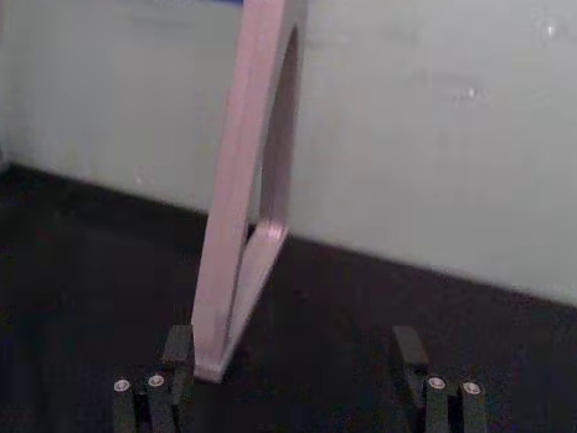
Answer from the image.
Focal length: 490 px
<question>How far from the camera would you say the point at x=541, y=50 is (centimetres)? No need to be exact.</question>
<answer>I'd estimate 33 cm.</answer>
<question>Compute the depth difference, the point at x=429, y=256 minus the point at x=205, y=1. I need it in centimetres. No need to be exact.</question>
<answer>It's 6 cm deeper.</answer>
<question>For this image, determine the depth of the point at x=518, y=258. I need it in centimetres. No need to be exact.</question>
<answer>The camera is 41 cm from the point at x=518, y=258.</answer>
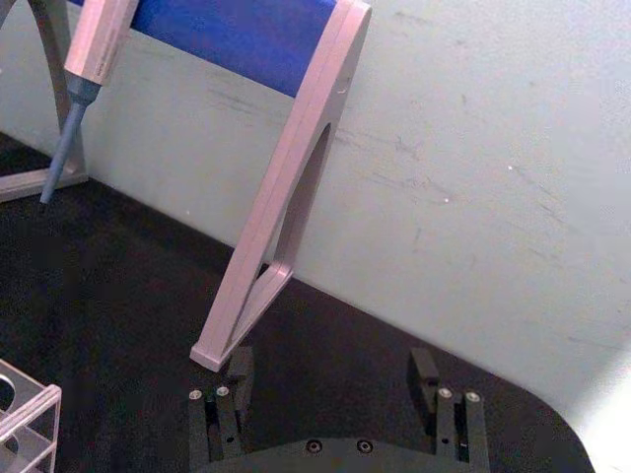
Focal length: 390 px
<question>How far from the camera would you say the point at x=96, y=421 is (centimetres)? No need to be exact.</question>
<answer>I'd estimate 24 cm.</answer>
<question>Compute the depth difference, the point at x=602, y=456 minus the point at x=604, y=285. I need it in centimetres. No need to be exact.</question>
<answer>It's 6 cm deeper.</answer>
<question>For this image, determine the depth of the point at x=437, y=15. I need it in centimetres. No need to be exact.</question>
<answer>The camera is 33 cm from the point at x=437, y=15.</answer>
